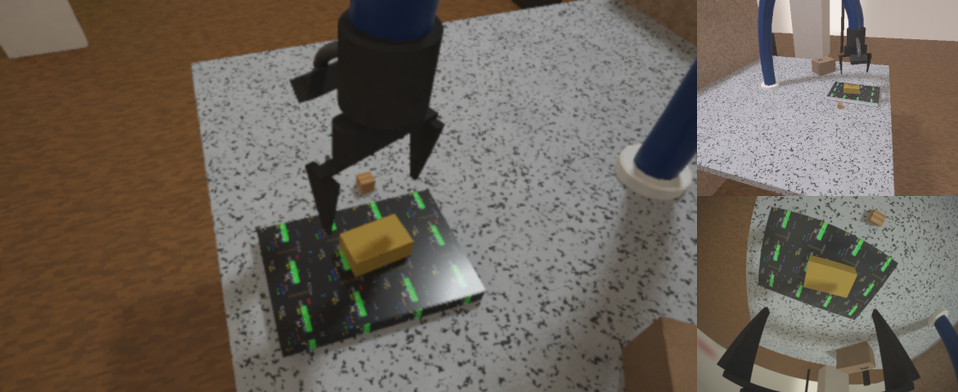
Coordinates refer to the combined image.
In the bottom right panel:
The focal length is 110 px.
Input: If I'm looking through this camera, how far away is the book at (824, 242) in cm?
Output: around 15.5 centimeters
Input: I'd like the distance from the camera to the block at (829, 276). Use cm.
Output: around 15.9 centimeters
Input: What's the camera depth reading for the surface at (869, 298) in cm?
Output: around 21.0 centimeters
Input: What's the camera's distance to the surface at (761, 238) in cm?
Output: around 16.9 centimeters
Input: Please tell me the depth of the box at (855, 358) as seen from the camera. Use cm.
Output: around 31.1 centimeters
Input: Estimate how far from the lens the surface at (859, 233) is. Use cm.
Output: around 16.1 centimeters
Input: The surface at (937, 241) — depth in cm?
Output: around 14.1 centimeters
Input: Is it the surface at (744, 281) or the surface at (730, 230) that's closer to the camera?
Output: the surface at (730, 230)
